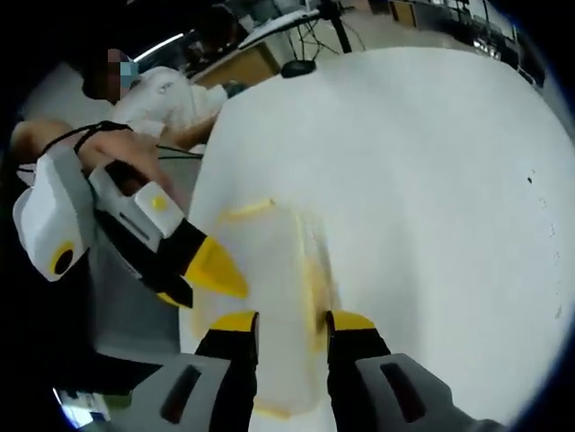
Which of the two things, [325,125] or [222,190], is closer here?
[325,125]

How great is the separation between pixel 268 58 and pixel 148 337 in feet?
7.186

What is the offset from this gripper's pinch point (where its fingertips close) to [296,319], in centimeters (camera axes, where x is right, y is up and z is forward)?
(-0.6, -4.9, 5.7)

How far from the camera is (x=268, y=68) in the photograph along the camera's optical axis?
1.453 m

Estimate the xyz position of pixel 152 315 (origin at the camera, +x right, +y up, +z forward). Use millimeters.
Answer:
(-239, -161, 234)

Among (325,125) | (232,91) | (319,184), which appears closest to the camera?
(319,184)

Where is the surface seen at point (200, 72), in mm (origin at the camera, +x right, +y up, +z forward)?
(-948, 1570, 1365)

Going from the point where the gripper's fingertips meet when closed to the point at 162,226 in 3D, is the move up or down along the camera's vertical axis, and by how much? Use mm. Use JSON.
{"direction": "up", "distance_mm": 53}

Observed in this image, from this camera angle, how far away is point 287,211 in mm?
239

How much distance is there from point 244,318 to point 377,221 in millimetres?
161

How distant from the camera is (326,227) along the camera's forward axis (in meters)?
0.211

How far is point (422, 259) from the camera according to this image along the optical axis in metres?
0.154

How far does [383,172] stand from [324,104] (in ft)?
0.603

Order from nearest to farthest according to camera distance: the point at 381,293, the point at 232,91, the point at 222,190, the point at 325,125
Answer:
1. the point at 381,293
2. the point at 325,125
3. the point at 222,190
4. the point at 232,91

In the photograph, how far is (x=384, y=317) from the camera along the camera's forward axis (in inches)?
5.93

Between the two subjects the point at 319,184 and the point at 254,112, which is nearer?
the point at 319,184

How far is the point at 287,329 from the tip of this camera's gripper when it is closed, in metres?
0.085

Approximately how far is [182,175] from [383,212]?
398 millimetres

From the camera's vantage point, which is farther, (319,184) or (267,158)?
(267,158)

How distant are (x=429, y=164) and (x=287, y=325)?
9.97 inches

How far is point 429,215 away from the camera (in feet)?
0.543

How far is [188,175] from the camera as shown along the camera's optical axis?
1.235 ft

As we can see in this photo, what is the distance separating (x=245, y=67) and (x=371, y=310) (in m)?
2.124

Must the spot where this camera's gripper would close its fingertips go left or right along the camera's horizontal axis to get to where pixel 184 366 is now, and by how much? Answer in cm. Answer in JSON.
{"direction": "left", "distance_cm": 4.7}

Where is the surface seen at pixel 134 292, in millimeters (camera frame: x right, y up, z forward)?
(-267, -119, 225)

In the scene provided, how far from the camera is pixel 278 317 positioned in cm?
19.3

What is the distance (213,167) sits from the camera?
0.354 metres
